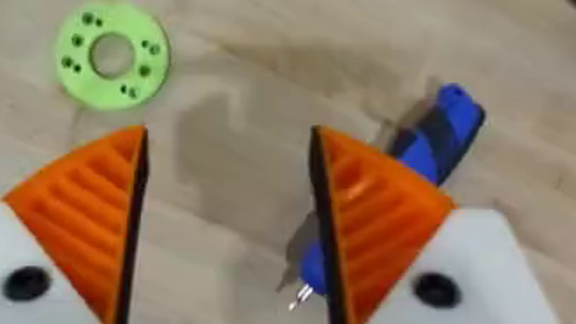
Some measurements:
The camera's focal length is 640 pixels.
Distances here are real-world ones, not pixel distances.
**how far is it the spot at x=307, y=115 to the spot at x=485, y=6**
About 18.0 cm, straight-line.

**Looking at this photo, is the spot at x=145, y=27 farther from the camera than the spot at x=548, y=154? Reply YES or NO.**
NO

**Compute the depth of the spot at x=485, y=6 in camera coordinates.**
Depth: 56.5 cm.

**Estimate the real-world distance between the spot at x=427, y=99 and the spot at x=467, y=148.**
I get 5.5 cm.

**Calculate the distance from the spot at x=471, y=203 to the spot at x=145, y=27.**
Around 31.7 cm, point to point.

